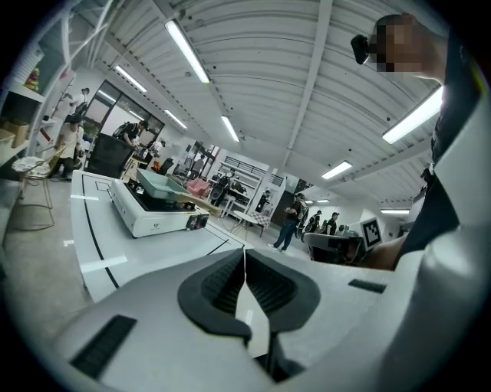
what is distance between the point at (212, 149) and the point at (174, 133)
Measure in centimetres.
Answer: 200.6cm.
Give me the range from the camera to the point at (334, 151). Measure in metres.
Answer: 2.370m.
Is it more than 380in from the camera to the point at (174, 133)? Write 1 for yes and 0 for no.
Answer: 0
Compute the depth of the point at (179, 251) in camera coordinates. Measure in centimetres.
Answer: 28.6cm.
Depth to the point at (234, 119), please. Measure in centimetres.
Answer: 302.1cm.
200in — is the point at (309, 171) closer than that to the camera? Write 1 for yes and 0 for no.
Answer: 1
